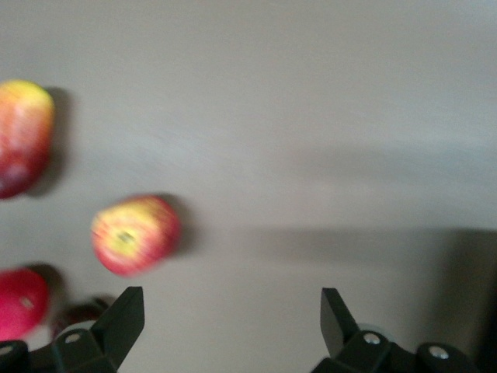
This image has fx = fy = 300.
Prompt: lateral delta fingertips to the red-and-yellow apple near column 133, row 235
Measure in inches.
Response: 3.5 in left

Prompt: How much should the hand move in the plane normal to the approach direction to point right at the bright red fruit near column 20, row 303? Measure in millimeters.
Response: 211 mm left / 57 mm down

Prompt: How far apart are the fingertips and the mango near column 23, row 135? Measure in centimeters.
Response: 25.5 cm

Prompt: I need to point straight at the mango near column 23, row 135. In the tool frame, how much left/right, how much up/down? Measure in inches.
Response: 7.9 in left / 4.0 in up

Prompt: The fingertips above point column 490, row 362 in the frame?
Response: yes

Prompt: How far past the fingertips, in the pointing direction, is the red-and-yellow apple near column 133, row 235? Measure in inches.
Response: 3.5 in

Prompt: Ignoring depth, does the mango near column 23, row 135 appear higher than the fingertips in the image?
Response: yes

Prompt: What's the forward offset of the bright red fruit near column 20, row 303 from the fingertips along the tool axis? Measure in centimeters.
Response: 11.8 cm

